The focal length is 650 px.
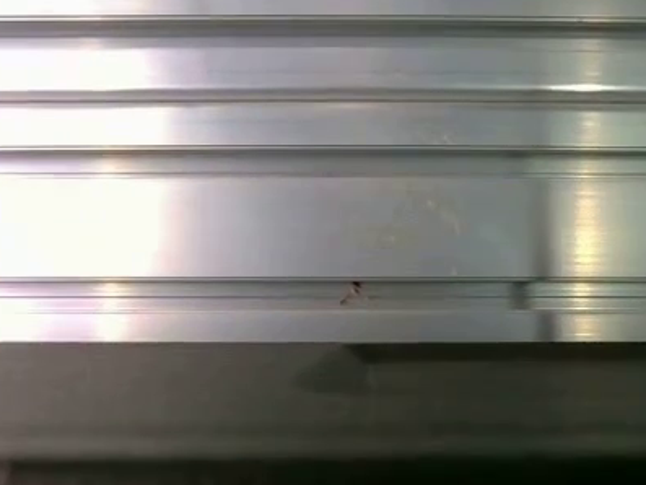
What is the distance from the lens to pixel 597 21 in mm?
193

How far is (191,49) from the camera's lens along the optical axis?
0.658ft

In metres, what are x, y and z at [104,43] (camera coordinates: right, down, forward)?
(-0.065, -0.059, 0.203)

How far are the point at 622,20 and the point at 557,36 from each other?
20 millimetres

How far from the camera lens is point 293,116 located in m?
0.198

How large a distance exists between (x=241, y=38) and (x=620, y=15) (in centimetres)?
11.3

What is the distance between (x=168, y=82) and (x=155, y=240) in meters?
0.048

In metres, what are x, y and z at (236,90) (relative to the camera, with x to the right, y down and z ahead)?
(-0.025, -0.045, 0.198)

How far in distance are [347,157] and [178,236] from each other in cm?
5.9

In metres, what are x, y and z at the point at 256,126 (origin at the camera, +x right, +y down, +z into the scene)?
(-0.020, -0.034, 0.198)

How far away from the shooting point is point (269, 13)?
20.1 centimetres

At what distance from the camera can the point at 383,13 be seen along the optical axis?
0.650 ft

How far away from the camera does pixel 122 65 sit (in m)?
0.201

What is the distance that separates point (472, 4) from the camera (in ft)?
0.645

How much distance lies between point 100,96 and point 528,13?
0.130 m

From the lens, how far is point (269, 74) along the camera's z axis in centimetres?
19.8

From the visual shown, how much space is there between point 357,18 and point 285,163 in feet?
0.157

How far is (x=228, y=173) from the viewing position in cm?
20.5
